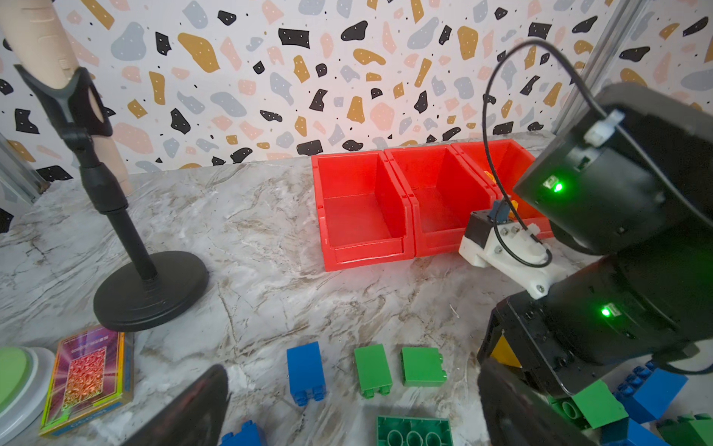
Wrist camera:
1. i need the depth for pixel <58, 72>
Roughly 202mm.
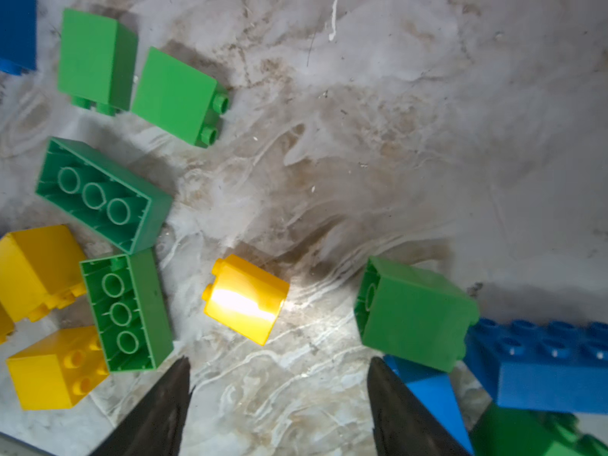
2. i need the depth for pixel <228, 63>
Roughly 132mm.
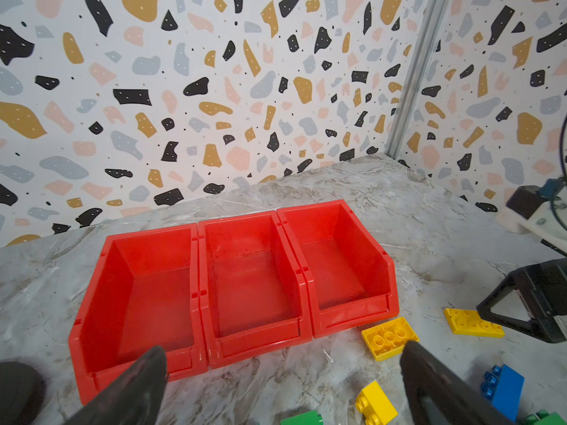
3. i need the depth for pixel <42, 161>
Roughly 398mm.
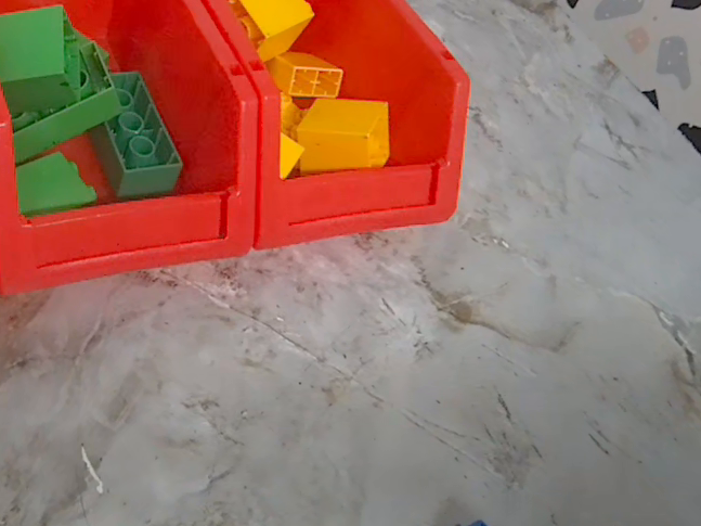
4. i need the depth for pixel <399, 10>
Roughly 408mm.
